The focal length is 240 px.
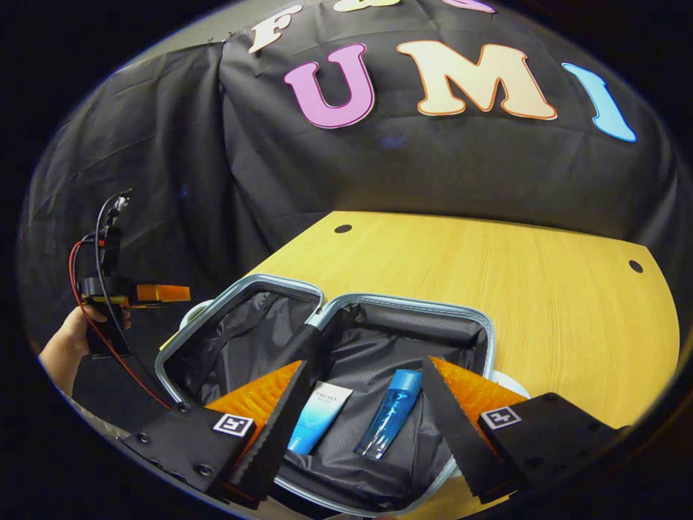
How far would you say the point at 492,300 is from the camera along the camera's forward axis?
0.329 metres

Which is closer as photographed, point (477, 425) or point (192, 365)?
point (477, 425)

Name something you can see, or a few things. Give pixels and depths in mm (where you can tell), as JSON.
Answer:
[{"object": "clear blue bottle", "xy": [390, 414]}, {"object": "wooden table", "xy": [512, 289], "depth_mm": 334}, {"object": "white-to-blue squeeze tube", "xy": [320, 417], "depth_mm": 221}]

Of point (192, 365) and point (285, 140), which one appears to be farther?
point (285, 140)

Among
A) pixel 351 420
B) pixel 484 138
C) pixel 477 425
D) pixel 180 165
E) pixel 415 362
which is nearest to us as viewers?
pixel 477 425

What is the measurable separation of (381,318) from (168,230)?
79.4 cm

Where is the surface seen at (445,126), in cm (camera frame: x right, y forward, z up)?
(24.5, 46.3, 39.4)

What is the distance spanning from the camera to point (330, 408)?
0.764ft

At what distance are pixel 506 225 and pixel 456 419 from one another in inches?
24.66

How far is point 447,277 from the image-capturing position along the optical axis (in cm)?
41.8

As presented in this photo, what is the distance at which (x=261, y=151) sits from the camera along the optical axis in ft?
2.533

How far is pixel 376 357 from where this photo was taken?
29.7cm

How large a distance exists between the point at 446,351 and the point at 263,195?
0.873 m

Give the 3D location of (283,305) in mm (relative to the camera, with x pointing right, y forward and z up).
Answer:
(-111, 387, -89)

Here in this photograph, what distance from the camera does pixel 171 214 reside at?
64.3 cm

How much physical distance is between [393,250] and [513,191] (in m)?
0.397

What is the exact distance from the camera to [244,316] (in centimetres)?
39.0

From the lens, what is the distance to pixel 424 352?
0.930 ft
